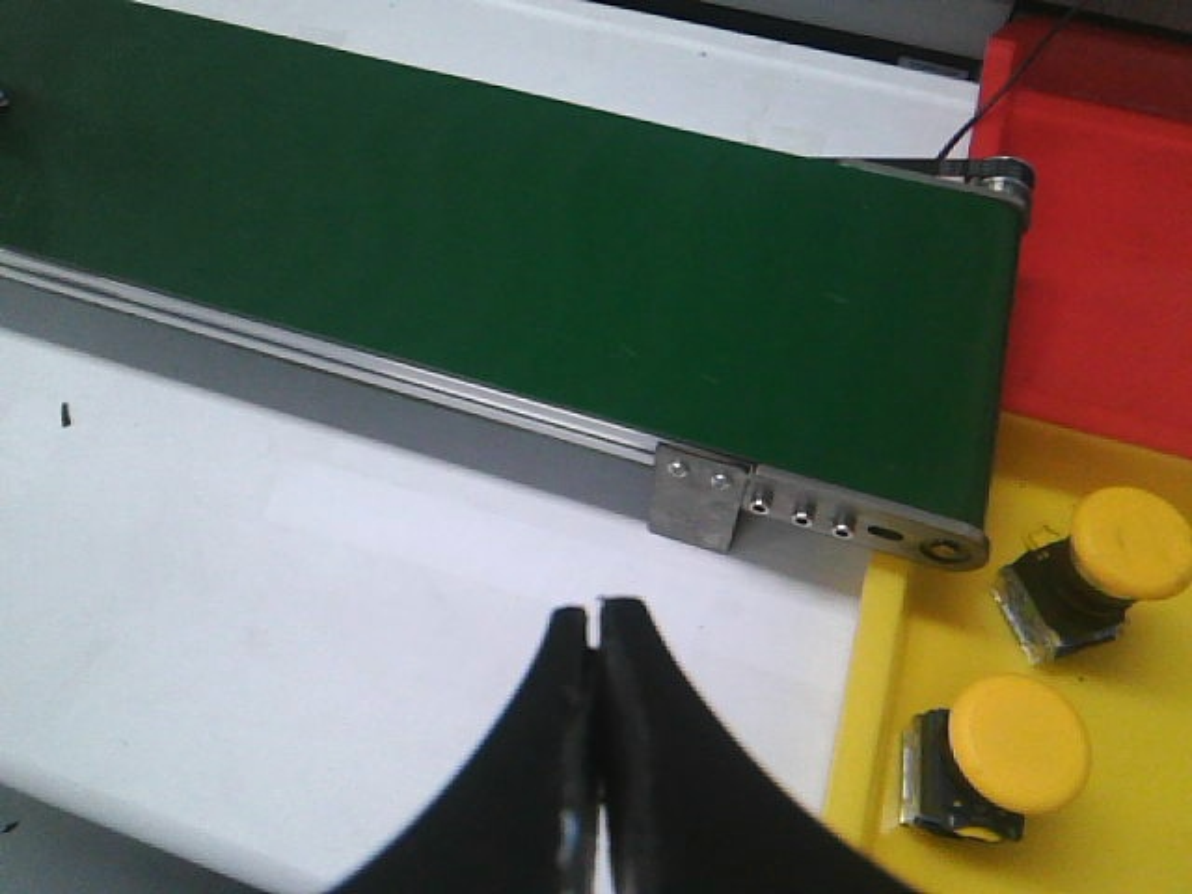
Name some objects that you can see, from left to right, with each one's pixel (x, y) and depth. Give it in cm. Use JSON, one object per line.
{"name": "green conveyor belt", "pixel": [822, 319], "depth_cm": 34.1}
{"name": "yellow tray", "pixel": [922, 634], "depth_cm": 35.1}
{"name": "yellow and black knob", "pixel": [1010, 749], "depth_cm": 25.6}
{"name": "yellow and black knob", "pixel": [1125, 546], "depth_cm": 28.8}

